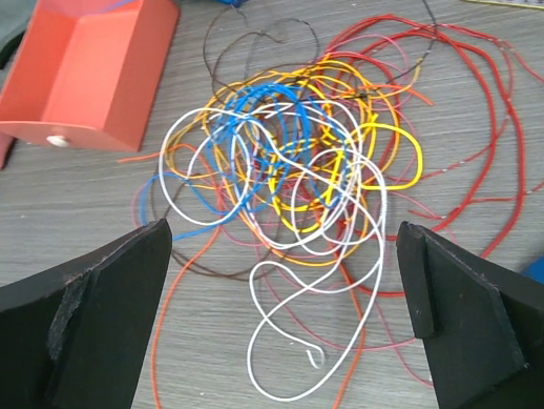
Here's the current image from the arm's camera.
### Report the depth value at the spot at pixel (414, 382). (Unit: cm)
29.9cm

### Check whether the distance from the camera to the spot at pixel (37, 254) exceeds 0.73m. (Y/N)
N

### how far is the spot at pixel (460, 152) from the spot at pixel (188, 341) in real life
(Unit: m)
0.288m

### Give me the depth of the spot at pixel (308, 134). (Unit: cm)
35.3cm

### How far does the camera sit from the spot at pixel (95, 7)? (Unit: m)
0.538m

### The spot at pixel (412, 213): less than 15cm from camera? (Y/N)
N

